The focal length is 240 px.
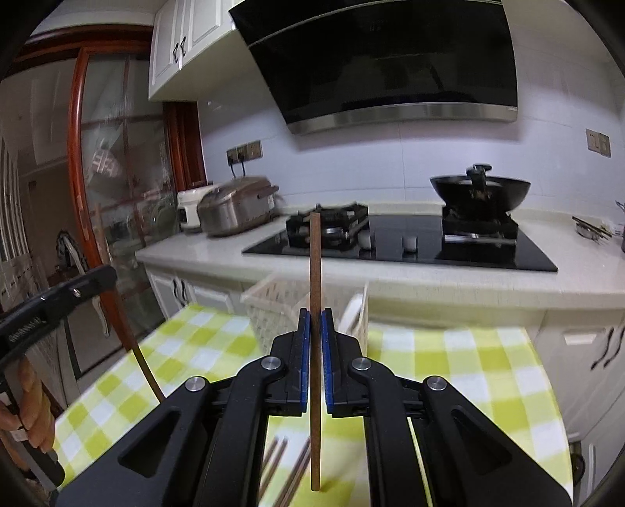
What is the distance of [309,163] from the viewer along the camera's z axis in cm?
103.6

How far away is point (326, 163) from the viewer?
1.001 meters

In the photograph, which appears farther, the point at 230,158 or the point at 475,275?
the point at 230,158

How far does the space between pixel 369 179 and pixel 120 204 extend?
1.328 meters

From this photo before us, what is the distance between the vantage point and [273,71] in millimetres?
693

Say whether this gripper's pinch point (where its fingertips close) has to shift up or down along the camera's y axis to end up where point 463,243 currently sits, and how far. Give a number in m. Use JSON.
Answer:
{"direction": "up", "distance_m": 0.072}

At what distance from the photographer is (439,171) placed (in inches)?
31.21

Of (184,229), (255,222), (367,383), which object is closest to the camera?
(367,383)

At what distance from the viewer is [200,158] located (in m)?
1.317

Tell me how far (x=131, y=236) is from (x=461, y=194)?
154.8cm

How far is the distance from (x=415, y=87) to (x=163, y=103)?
1.475 m

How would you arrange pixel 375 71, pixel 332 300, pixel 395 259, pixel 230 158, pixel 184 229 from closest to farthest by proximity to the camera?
pixel 332 300 → pixel 395 259 → pixel 375 71 → pixel 184 229 → pixel 230 158

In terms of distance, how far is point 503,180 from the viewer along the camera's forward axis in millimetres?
525

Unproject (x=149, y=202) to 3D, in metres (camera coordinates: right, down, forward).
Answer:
(-1.006, -0.338, 1.197)

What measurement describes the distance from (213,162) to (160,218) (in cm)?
49.8

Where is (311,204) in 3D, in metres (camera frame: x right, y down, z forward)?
(-0.012, -0.251, 1.110)

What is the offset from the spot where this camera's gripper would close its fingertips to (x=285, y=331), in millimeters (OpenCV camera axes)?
(-37, 55, 160)

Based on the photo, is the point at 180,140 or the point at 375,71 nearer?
the point at 375,71

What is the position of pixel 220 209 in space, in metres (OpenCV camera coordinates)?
(-0.362, -0.188, 0.865)

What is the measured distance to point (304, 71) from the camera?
0.669 meters

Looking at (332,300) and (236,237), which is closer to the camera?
(332,300)

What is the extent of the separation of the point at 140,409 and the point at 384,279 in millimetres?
497

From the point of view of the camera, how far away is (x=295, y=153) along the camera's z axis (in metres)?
1.046

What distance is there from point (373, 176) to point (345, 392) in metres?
0.966

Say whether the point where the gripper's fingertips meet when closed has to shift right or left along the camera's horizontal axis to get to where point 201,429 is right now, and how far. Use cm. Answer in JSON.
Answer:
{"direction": "left", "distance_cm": 3.3}

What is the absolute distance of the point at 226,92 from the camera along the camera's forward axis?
107.3cm

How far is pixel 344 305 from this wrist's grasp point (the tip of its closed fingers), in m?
0.198
